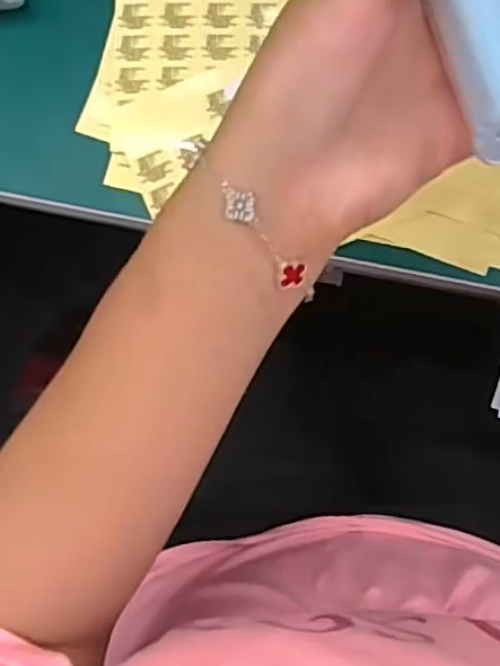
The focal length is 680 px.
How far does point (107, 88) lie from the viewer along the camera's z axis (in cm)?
34.5

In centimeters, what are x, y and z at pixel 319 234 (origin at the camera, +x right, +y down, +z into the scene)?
(2.3, -3.1, 21.2)

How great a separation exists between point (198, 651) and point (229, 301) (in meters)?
0.120

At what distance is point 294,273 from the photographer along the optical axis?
0.707ft

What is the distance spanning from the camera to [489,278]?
319mm

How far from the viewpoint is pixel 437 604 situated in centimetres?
35.5

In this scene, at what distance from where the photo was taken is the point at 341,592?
366mm

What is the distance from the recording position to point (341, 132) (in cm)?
20.3

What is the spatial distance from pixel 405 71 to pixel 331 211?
5.8 cm

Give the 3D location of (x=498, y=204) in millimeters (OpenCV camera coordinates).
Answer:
(123, -64, 320)

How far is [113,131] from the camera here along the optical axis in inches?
13.60

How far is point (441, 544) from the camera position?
1.323ft

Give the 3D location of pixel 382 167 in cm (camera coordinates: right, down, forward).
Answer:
(4.3, -5.3, 21.1)

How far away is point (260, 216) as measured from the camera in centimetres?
20.3
